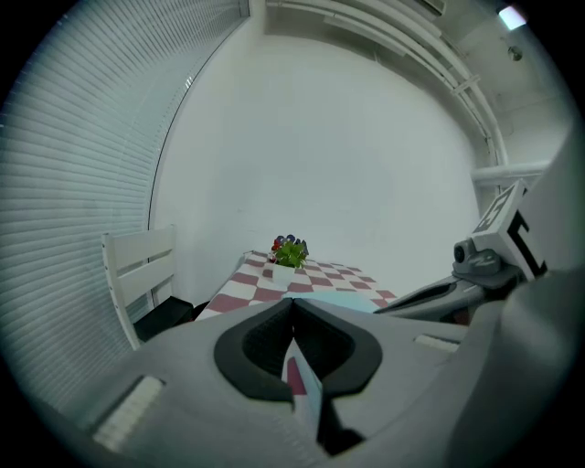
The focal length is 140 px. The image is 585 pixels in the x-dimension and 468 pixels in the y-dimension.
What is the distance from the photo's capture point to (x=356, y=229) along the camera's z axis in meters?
0.78

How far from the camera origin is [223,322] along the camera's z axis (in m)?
0.07

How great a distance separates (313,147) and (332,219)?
43.0 centimetres

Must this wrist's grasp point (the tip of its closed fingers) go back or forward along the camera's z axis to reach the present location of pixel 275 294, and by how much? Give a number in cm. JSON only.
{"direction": "forward", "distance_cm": 24.3}

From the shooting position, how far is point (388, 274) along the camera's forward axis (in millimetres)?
837

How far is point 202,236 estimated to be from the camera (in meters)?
0.71

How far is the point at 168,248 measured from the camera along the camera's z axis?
512mm

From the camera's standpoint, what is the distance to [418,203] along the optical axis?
807 mm

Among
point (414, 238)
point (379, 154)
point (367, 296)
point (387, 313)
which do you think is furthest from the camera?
point (414, 238)

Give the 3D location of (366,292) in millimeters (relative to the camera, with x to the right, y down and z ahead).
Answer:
(268, 213, 446)

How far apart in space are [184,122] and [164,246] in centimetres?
56.4

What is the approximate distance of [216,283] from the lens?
2.463 ft

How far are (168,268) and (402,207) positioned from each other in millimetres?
1416

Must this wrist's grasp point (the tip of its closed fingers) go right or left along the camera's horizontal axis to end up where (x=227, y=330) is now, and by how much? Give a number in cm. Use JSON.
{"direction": "left", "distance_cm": 4.1}

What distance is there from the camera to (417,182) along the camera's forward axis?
79.1cm

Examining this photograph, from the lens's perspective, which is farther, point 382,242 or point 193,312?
point 382,242

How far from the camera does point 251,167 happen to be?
697 mm

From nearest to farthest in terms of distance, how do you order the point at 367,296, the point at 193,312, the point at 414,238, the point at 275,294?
1. the point at 275,294
2. the point at 367,296
3. the point at 193,312
4. the point at 414,238

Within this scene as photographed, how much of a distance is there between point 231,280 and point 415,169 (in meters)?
1.33

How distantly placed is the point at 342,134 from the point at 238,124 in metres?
0.62

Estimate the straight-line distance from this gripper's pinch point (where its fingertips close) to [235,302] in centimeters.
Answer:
24.5

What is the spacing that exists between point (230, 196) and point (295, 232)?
0.41 meters

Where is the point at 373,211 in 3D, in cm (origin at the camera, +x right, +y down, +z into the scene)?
(50.4, -13.7, 78.2)

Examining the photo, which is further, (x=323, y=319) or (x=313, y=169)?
(x=313, y=169)

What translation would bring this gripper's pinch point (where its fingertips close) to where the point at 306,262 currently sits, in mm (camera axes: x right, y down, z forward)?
(67, 99, 595)

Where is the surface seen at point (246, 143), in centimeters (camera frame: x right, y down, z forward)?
(-25.7, -50.4, 67.5)

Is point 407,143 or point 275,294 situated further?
point 407,143
